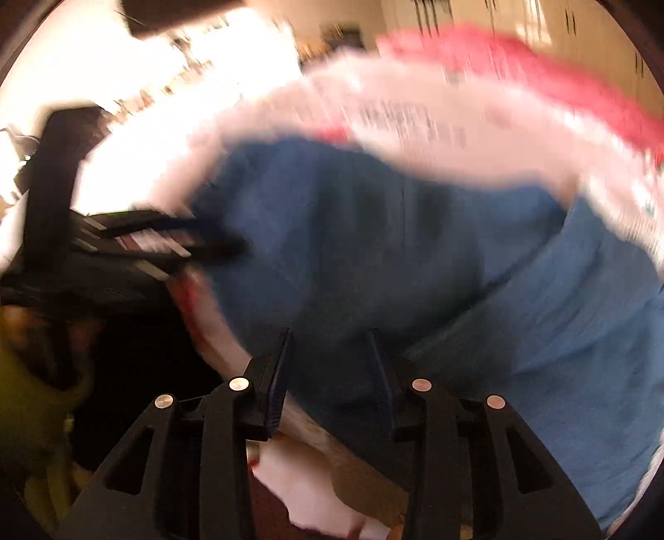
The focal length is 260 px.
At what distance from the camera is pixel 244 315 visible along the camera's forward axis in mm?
146

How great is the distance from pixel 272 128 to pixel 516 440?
0.432 metres

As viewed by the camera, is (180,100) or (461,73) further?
(180,100)

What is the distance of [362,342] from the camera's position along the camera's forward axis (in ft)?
0.402

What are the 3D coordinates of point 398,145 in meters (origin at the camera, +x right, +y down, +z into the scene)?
(0.079, -0.147, 0.259)

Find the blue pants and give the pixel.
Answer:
[373,249]

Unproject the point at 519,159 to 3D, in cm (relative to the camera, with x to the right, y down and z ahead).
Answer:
(22.7, -13.6, 21.8)

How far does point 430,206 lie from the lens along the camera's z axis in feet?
0.496

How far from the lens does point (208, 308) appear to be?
186mm

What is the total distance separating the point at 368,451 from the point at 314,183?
6.54 inches

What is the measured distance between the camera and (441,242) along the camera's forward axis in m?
0.138

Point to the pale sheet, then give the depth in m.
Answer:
(436,137), 0.258 m

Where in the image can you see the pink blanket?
(518, 70)

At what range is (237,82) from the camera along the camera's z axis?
102.2 cm

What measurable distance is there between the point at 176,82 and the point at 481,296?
4.898ft

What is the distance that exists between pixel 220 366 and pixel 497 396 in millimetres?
186

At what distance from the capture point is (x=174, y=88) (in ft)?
2.797

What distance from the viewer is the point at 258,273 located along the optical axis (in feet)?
0.504

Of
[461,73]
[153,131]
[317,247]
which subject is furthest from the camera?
[153,131]

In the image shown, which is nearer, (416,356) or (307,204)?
(416,356)
